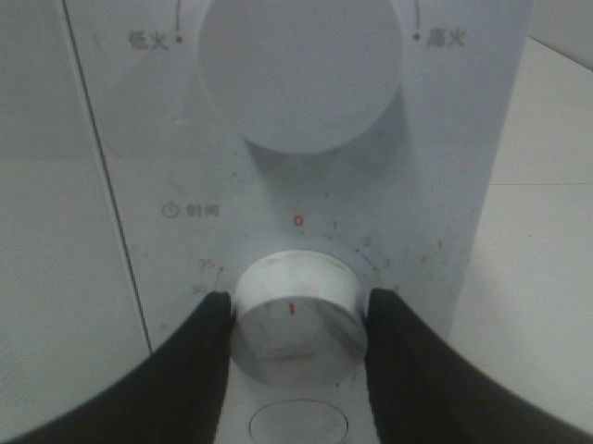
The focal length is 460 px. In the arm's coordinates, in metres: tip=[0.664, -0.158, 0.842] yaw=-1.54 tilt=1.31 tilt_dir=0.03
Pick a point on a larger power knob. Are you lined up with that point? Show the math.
Larger power knob: pixel (301, 69)
Going straight down, the gripper lands at: (296, 323)
Gap right in the picture ≈ -0.001 m
Gap up in the picture ≈ 0.003 m
Picture right, in the arm's axes = (cos(yaw), sin(yaw)) = (cos(-1.54), sin(-1.54)) = (0.031, -1.000)
Picture up, in the arm's axes = (-sin(yaw), cos(yaw)) = (1.000, 0.031)
Move = gap right × picture right + gap up × picture up = -0.001 × (0.031, -1.000) + 0.003 × (1.000, 0.031) = (0.003, 0.001) m
Goal = tip + move = (0.664, -0.158) + (0.003, 0.001) = (0.667, -0.157) m
Length of the move = √(0.003² + 0.001²) = 0.003 m
Lined up (within 0.02 m)? 0.003 < 0.02, so yes
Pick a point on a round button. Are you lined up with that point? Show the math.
Round button: pixel (298, 426)
Going straight down, the gripper lands at: (296, 323)
Gap right in the picture ≈ 0.004 m
Gap up in the picture ≈ 0.010 m, after correcting for the viewing angle (in raw pixels, the point is below the landing spot)
Picture right, in the arm's axes = (cos(yaw), sin(yaw)) = (cos(-1.54), sin(-1.54)) = (0.031, -1.000)
Picture up, in the arm's axes = (-sin(yaw), cos(yaw)) = (1.000, 0.031)
Move = gap right × picture right + gap up × picture up = 0.004 × (0.031, -1.000) + 0.010 × (1.000, 0.031) = (0.010, -0.004) m
Goal = tip + move = (0.664, -0.158) + (0.010, -0.004) = (0.674, -0.162) m
Length of the move = √(0.010² + (-0.004)²) = 0.011 m
Lined up (within 0.02 m)? 0.011 < 0.02, so yes
